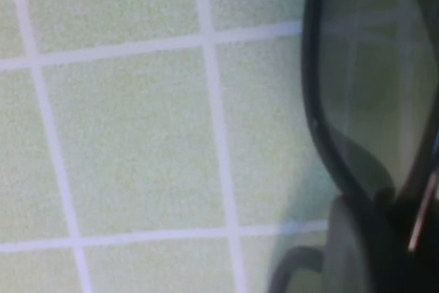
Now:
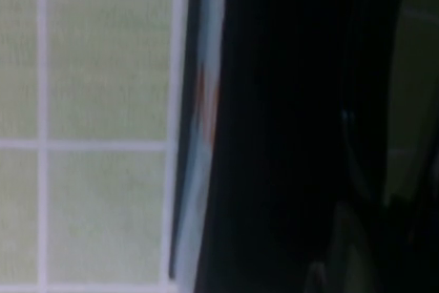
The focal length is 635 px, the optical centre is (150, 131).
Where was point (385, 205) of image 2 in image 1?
on the gripper
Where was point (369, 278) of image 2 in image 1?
on the gripper
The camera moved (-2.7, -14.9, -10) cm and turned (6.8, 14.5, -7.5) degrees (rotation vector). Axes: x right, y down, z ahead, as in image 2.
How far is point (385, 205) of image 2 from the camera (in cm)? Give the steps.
Match in image 1: it moves with the camera, so can't triangulate
Depth by eye ≈ 11.2 cm
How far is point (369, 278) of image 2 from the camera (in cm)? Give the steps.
Match in image 1: it moves with the camera, so can't triangulate
Depth by eye ≈ 8.4 cm
